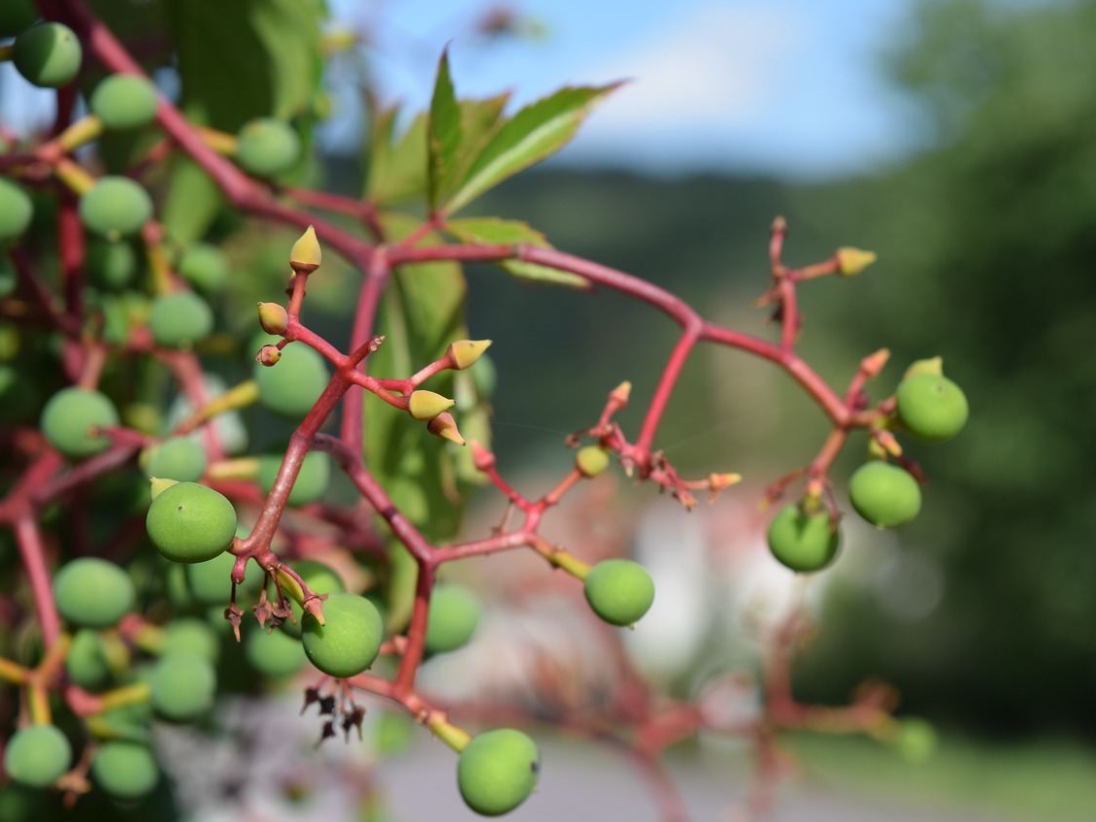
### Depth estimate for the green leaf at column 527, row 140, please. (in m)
0.194 m.

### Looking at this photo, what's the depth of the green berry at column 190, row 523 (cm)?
13.7 cm.

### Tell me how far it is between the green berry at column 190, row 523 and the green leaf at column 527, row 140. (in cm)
7.2 cm.

